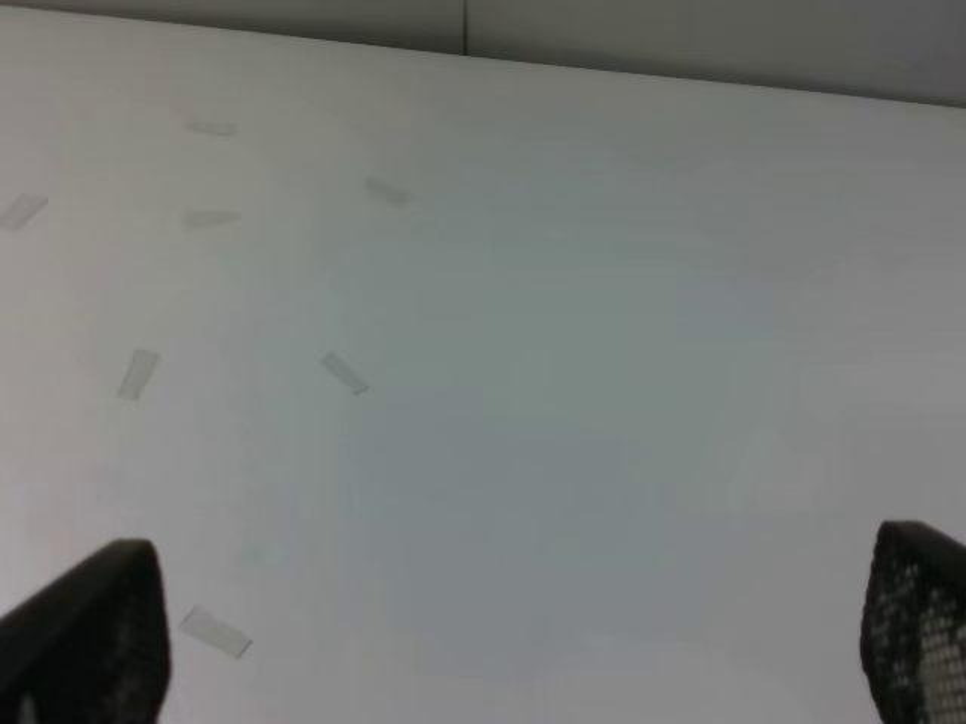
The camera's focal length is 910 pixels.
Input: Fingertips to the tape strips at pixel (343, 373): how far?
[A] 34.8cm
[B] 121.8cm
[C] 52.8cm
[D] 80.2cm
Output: A
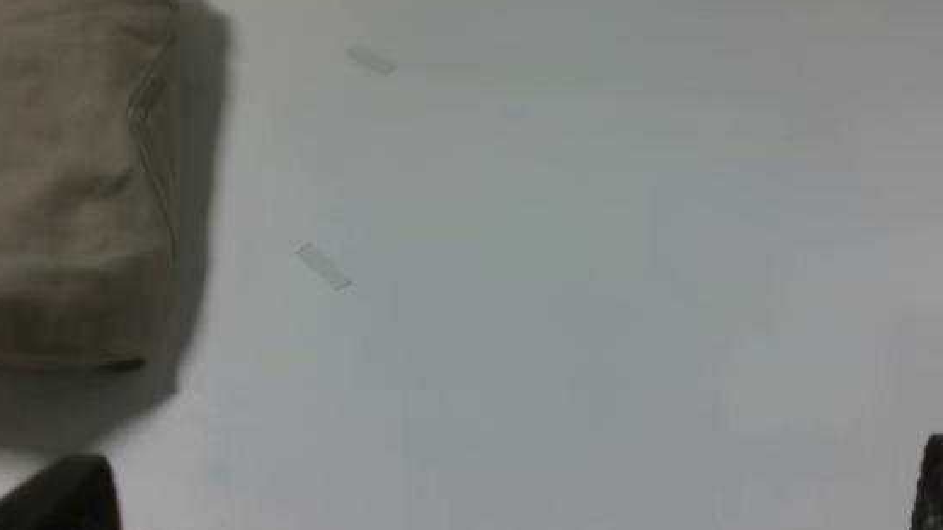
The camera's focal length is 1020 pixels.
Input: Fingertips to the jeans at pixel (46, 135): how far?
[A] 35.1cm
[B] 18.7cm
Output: A
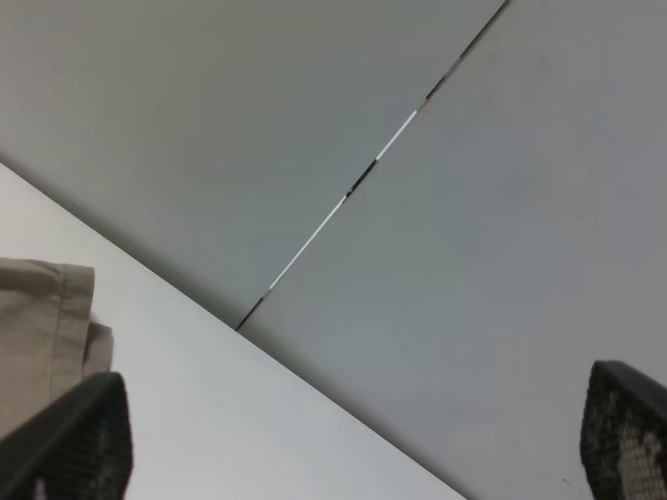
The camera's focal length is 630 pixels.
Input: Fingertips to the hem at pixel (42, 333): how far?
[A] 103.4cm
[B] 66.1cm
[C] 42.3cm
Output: C
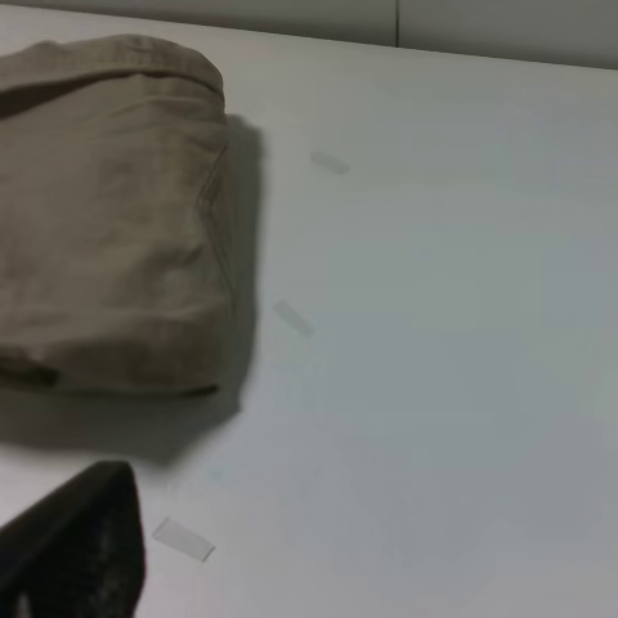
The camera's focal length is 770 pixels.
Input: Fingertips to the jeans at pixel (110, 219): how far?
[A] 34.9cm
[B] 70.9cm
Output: A
